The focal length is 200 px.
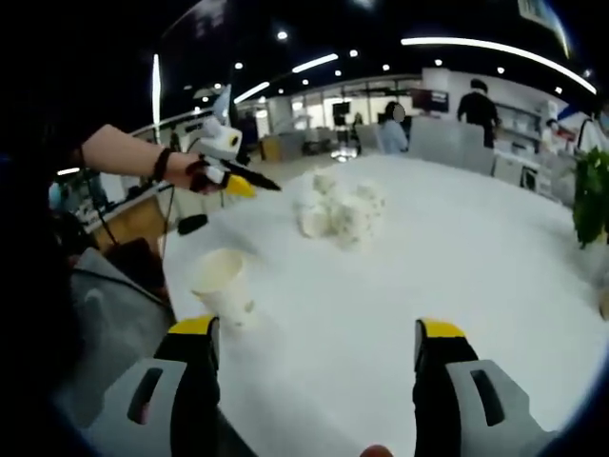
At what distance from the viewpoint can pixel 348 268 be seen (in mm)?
305

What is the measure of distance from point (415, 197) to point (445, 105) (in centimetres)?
272.8

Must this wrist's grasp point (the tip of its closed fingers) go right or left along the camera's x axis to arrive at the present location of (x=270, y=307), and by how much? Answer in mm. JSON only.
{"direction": "left", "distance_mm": 70}

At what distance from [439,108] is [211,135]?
304.0 cm

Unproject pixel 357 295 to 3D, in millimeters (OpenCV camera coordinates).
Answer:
(57, 84, 256)

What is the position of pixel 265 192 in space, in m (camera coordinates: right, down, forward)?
(-0.173, -0.137, 0.683)

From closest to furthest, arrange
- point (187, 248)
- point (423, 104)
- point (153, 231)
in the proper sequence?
point (187, 248) < point (153, 231) < point (423, 104)

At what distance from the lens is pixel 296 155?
4.818 metres

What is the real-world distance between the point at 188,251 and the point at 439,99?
10.465 feet

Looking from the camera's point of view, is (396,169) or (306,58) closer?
(396,169)

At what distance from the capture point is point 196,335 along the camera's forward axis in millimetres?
81

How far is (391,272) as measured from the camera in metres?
0.284

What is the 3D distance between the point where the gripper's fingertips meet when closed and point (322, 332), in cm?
10.4

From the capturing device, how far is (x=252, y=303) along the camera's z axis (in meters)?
0.214

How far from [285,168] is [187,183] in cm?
414.6

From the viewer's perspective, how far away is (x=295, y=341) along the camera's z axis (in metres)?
0.205

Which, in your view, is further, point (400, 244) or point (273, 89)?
point (273, 89)

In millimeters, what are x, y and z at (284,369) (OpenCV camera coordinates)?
(-32, 143, 174)

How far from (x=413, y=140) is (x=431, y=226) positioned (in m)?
0.824

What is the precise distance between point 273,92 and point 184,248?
5581 mm

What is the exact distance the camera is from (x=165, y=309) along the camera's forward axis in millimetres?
260

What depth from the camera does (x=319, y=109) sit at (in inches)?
178.81

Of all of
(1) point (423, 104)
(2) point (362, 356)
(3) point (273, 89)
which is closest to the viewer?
(2) point (362, 356)

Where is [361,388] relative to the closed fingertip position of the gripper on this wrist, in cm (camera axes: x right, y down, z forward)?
(3.3, 9.4, 1.9)

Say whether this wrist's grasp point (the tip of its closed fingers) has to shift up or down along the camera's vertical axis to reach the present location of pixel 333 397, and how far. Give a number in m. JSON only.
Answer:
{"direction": "down", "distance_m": 0.100}

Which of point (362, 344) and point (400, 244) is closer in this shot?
point (362, 344)

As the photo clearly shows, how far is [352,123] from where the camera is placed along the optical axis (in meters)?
4.292
